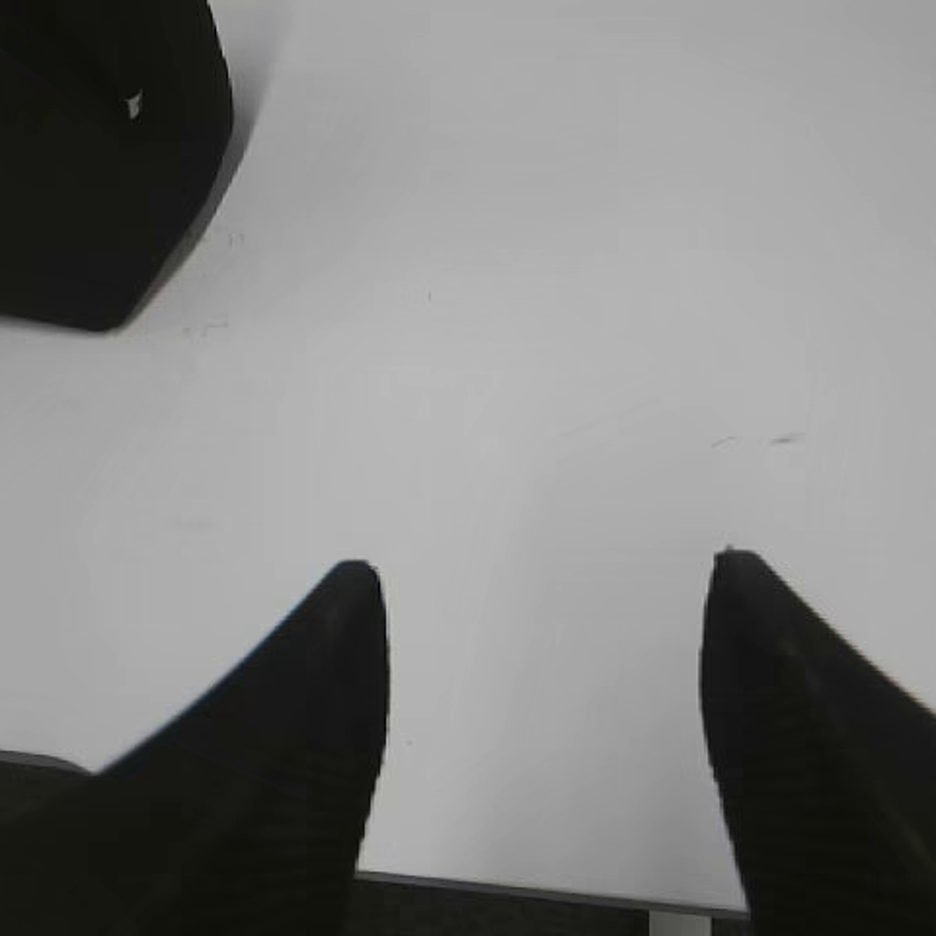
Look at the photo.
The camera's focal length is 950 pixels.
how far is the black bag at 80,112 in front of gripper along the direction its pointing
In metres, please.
~0.255 metres.
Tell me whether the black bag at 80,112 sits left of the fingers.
Yep.
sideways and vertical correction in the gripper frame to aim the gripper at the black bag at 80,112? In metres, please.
0.158 metres to the left; 0.036 metres up.
